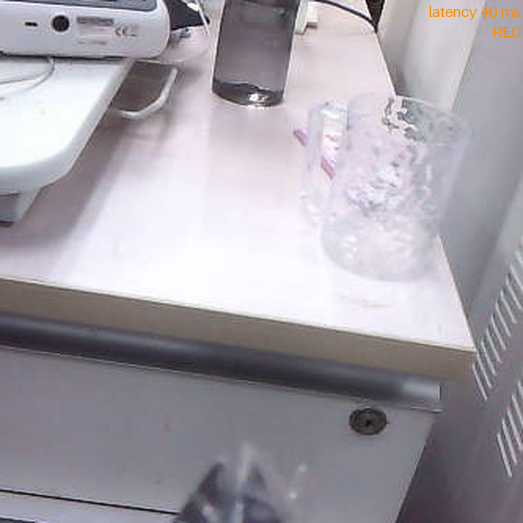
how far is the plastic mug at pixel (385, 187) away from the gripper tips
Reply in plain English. Straight-line range from the fingertips to the plastic mug at pixel (385, 187): 33.7 centimetres.
